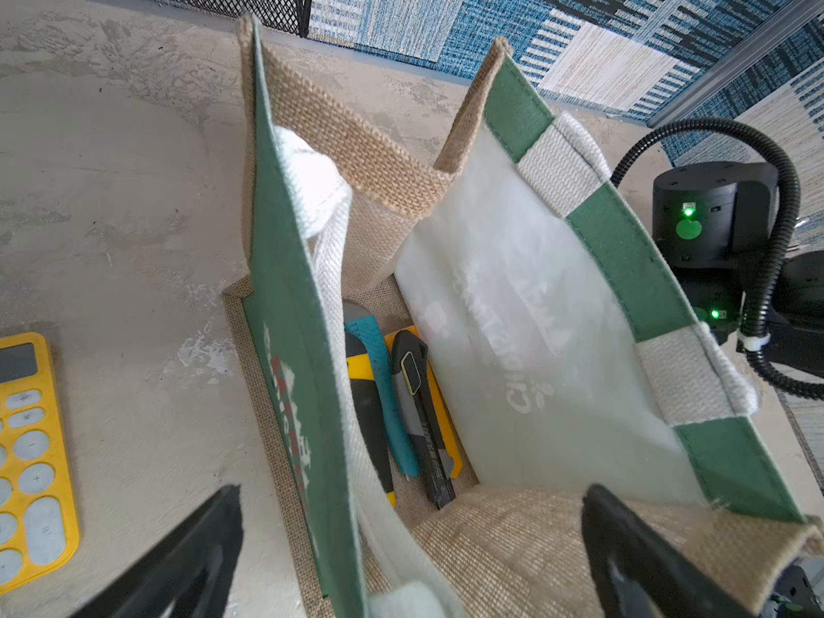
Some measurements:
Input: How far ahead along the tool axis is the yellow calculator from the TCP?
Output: To be level with the yellow calculator, the gripper must still advance 0.072 m.
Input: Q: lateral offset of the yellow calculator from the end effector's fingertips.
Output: In the left-right direction, the yellow calculator is displaced from the claw by 0.243 m left.
